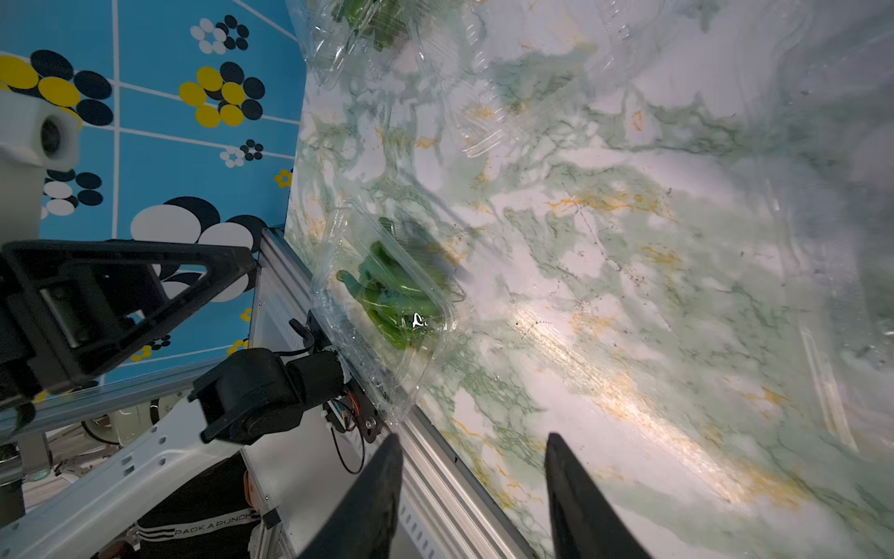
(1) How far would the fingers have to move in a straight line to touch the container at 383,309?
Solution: Approximately 0.241 metres
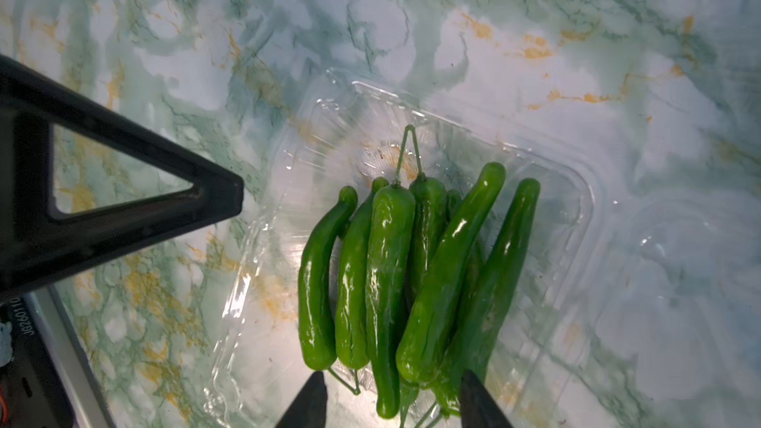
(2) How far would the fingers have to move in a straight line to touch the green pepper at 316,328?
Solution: Approximately 0.079 metres
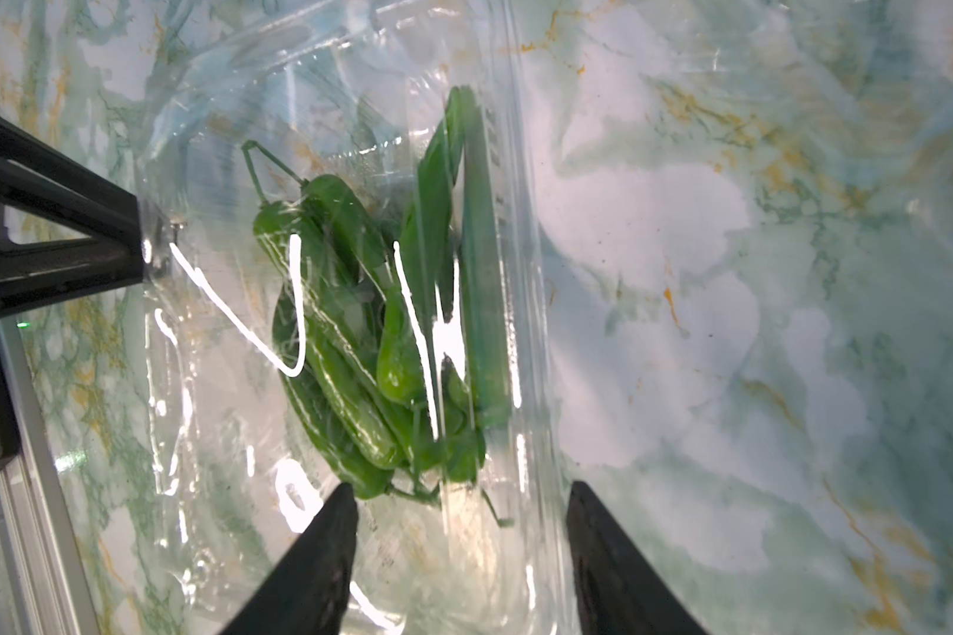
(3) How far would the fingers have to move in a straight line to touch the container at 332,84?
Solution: Approximately 0.167 metres
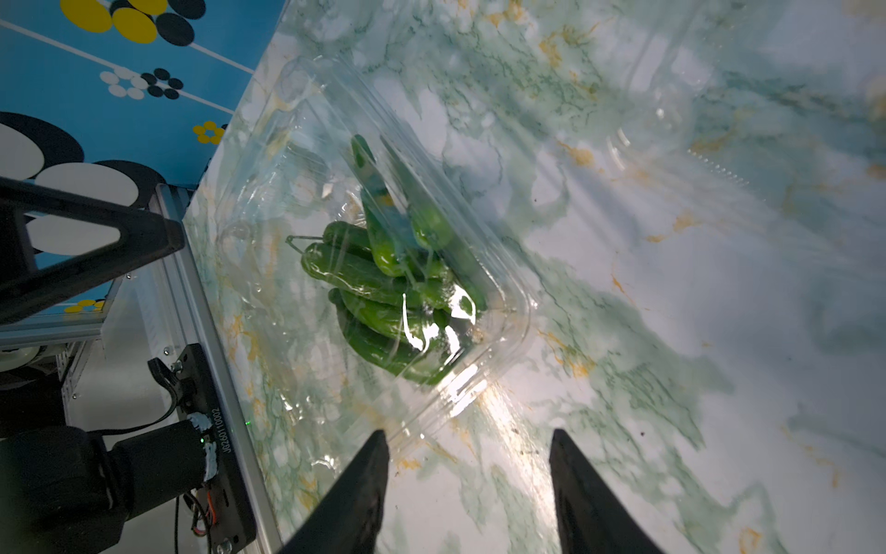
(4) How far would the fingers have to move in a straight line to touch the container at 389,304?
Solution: Approximately 0.101 metres
